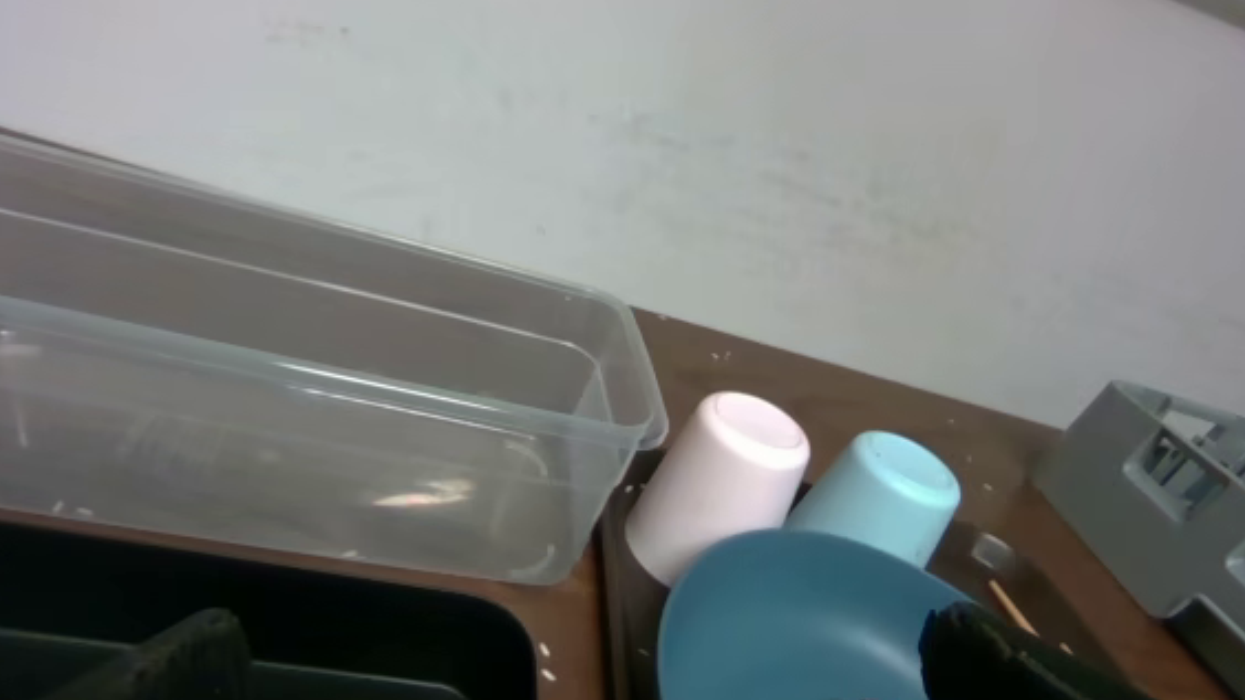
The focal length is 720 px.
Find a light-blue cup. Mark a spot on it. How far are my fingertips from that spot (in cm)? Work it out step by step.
Where the fingertips would meet: pixel (580, 644), depth ~ 9.5 cm
Light-blue cup: pixel (884, 500), depth ~ 34.3 cm
Ahead = object depth - fingertip depth = 34.3 - 9.5 = 24.8 cm
Right of the fingertips ~ 14.3 cm
Down from the fingertips ~ 1.9 cm
Straight-line distance = sqrt(ahead**2 + right**2 + down**2) = sqrt(24.8**2 + 14.3**2 + 1.9**2) = 28.7 cm
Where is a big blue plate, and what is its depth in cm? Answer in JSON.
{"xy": [800, 608], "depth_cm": 34.2}
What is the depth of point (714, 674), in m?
0.305
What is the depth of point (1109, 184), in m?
0.592
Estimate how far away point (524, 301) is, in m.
0.376
